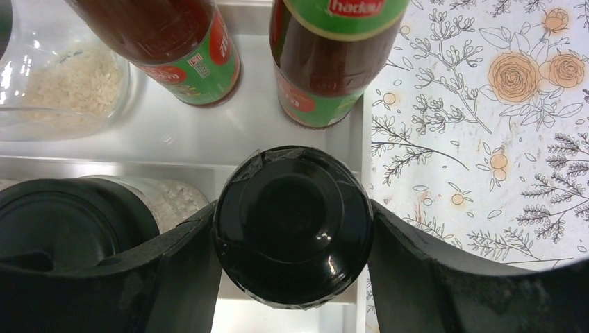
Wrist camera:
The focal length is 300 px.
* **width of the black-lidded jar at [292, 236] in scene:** 0.056 m.
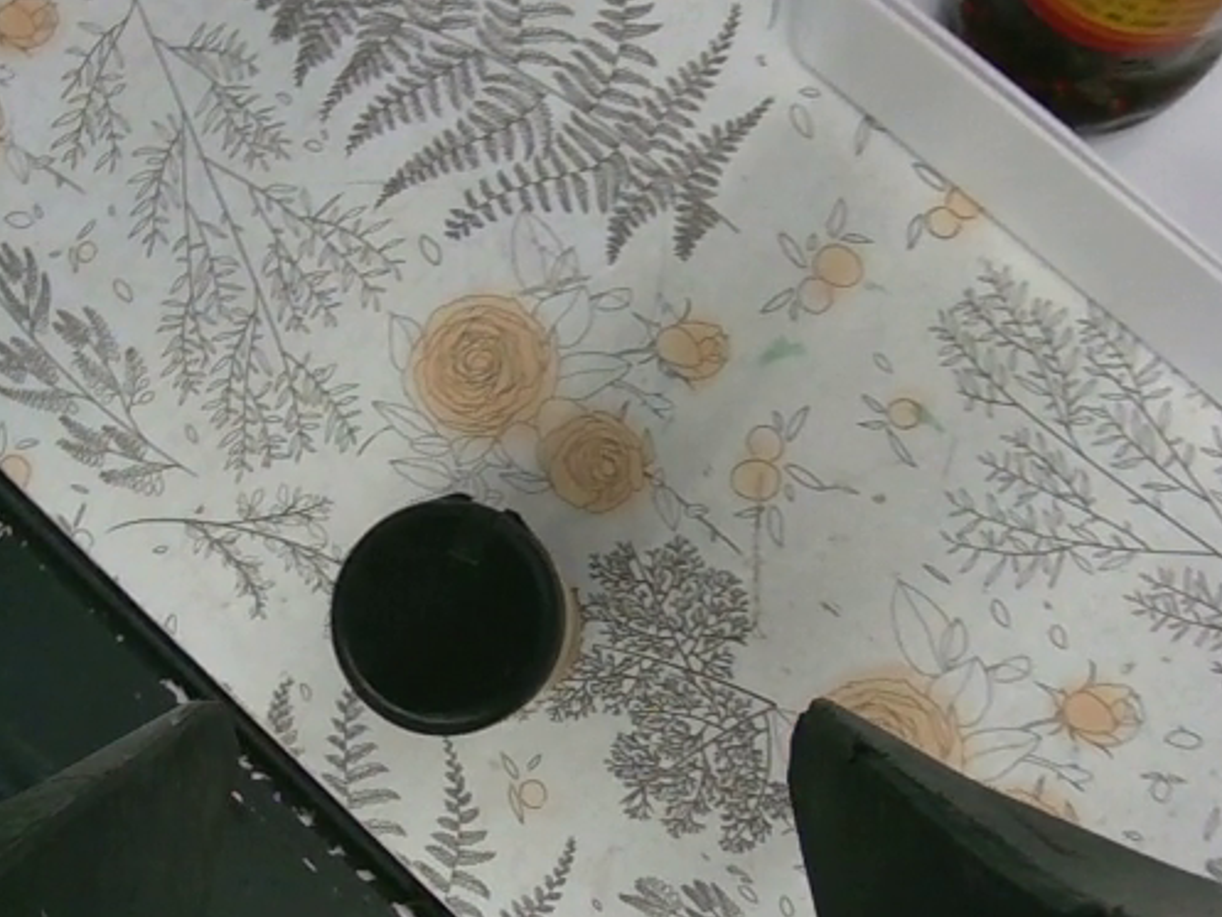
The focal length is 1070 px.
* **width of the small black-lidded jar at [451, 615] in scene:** 0.041 m.
